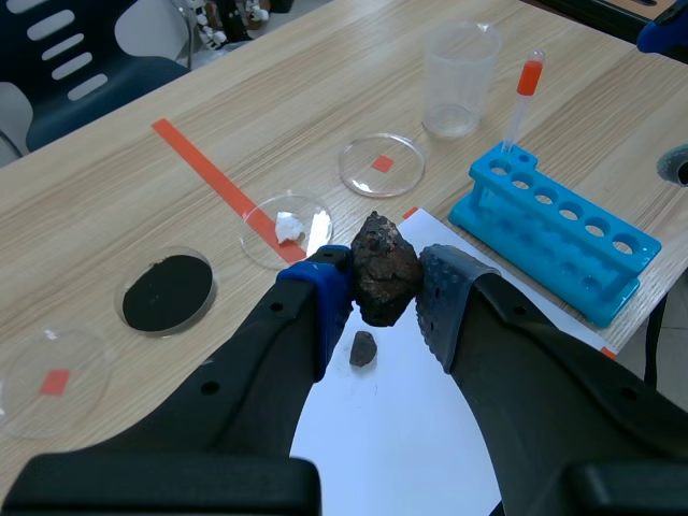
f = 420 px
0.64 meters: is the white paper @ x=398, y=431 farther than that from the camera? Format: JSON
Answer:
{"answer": false}
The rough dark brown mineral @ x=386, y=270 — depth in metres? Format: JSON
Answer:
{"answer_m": 0.142}
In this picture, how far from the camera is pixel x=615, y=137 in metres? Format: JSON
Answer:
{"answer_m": 0.461}
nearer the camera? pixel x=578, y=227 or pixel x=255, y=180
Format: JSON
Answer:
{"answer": "pixel x=578, y=227"}
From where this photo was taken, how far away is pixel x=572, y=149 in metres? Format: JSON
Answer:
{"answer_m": 0.454}
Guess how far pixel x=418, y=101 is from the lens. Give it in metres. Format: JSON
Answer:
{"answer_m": 0.511}
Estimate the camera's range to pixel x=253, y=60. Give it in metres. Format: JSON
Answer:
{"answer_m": 0.574}
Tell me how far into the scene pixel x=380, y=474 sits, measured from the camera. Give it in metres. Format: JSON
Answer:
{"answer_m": 0.290}
